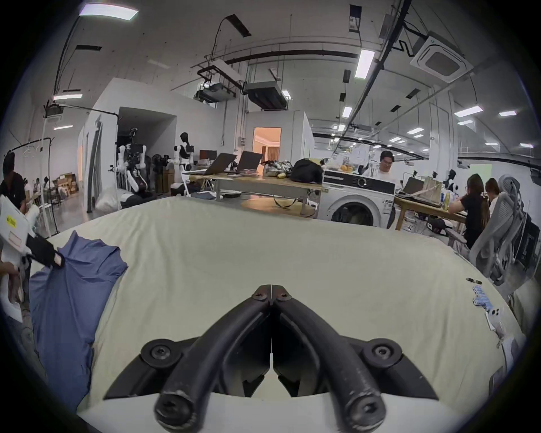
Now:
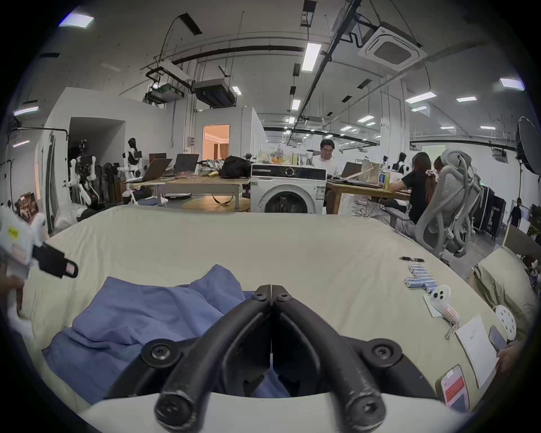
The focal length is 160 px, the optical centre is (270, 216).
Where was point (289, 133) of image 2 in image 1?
[337, 140]
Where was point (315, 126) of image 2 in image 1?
[364, 135]
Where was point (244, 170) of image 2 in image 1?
[316, 176]
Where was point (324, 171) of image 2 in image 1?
[393, 185]
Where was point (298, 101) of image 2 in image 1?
[350, 109]
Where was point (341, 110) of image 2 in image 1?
[390, 120]
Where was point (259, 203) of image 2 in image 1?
[326, 211]
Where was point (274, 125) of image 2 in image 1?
[323, 131]
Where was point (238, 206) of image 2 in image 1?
[304, 212]
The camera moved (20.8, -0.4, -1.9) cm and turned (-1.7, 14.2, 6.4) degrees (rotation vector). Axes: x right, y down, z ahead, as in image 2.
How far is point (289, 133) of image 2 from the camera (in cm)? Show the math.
In image 1: (337, 140)
Lens distortion: too large to triangulate
Estimated depth ≈ 763.3 cm
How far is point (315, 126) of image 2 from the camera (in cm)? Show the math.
In image 1: (364, 135)
Lens distortion: too large to triangulate
Estimated depth ≈ 755.7 cm
